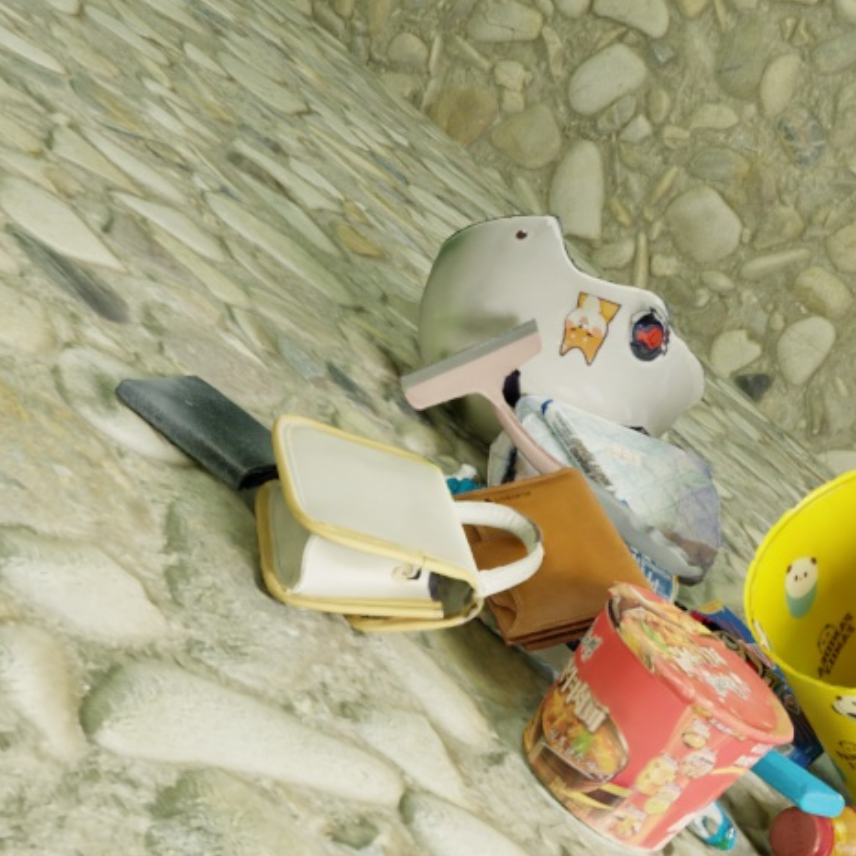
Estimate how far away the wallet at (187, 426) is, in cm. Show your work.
Opposite edges: (127, 379), (264, 482)
Real size parallel to the image plane ≈ 10.9 cm
Size in the image = √((264 − 127)² + (482 − 379)²) = 171 px
Focal length ≈ 1680 px
Distance = focal length × real size ÷ size in the image = 1680 × 10.9 ÷ 171 = 107.1 cm
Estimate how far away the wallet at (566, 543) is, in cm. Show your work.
Opposite edges: (536, 475), (574, 642)
Real size parallel to the image plane ≈ 11.0 cm
Size in the image = √((574 − 536)² + (642 − 475)²) = 171 px
Distance = focal length × real size ÷ size in the image = 1680 × 11.0 ÷ 171 = 108.1 cm
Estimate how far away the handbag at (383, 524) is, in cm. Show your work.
Opposite edges: (258, 491), (527, 580)
Real size parallel to the image plane ≈ 16.9 cm
Size in the image = √((527 − 258)² + (580 − 491)²) = 283 px
Distance = focal length × real size ÷ size in the image = 1680 × 16.9 ÷ 283 = 100.3 cm
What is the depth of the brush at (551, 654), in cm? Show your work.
Opposite edges: (462, 467), (734, 847)
Real size parallel to the image plane ≈ 31.2 cm
Size in the image = √((734 − 462)² + (847 − 467)²) = 467 px
Distance = focal length × real size ÷ size in the image = 1680 × 31.2 ÷ 467 = 112.2 cm
